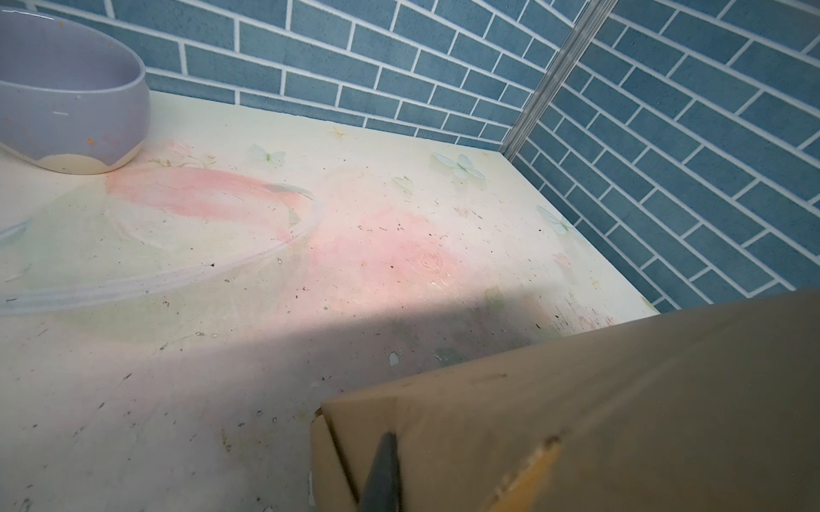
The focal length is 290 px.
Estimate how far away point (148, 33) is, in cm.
35.1
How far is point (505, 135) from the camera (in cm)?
77.1
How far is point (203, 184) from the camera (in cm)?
29.6
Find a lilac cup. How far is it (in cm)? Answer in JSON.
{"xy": [66, 102], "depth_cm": 19.7}
